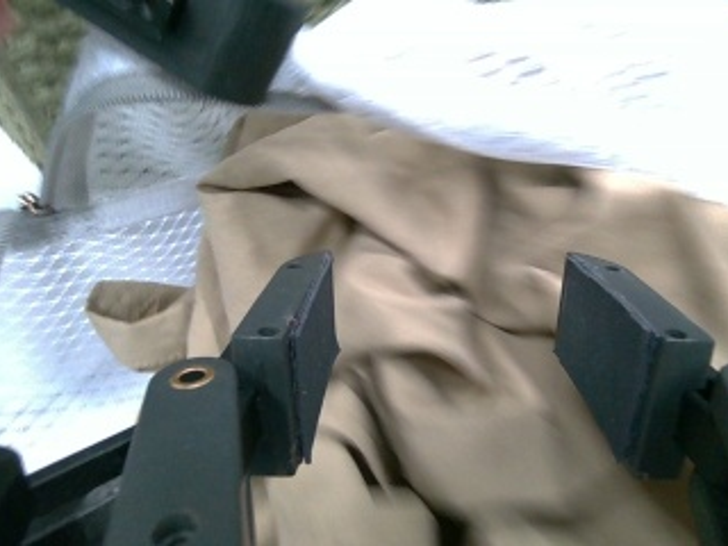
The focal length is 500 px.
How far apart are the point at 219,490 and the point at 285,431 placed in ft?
0.083

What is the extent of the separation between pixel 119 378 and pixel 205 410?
0.573ft

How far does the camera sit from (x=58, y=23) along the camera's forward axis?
20.8 cm

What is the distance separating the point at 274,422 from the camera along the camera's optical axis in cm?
7.5

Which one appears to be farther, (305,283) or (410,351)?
(410,351)

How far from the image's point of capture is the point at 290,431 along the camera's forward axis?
76 millimetres

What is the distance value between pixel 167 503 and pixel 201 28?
7.4 centimetres

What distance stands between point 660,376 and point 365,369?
93 mm

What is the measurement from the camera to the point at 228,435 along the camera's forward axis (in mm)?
58

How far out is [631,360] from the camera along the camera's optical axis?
0.246ft

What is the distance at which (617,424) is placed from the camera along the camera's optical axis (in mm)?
79

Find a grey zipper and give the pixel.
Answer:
[60, 146]

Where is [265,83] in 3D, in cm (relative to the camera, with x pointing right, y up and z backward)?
(-1.8, 3.5, -9.4)

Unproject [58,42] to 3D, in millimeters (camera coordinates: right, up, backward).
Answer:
(-125, 95, -212)

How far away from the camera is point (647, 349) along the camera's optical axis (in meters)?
0.071

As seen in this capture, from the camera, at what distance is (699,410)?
6.6cm
